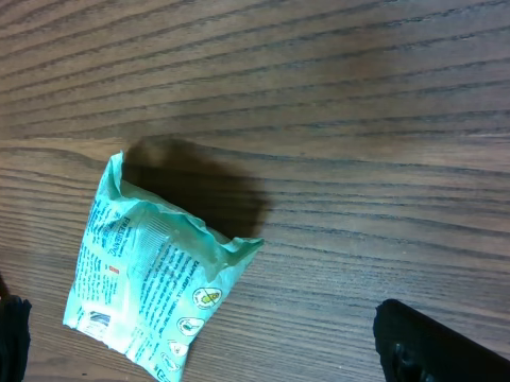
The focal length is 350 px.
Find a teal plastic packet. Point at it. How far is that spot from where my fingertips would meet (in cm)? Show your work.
Where the fingertips would meet: at (209, 315), depth ≈ 9.5 cm
Teal plastic packet: at (160, 266), depth ≈ 14.1 cm
Ahead = object depth - fingertip depth = 14.1 - 9.5 = 4.6 cm
Right of the fingertips ≈ -2.0 cm
Down from the fingertips ≈ -0.3 cm
Straight-line distance = √(ahead² + right² + down²) = √(4.6² + (-2.0)² + (-0.3)²) = 5.0 cm
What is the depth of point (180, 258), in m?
0.138
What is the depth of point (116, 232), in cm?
14.5
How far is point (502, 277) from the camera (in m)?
0.129
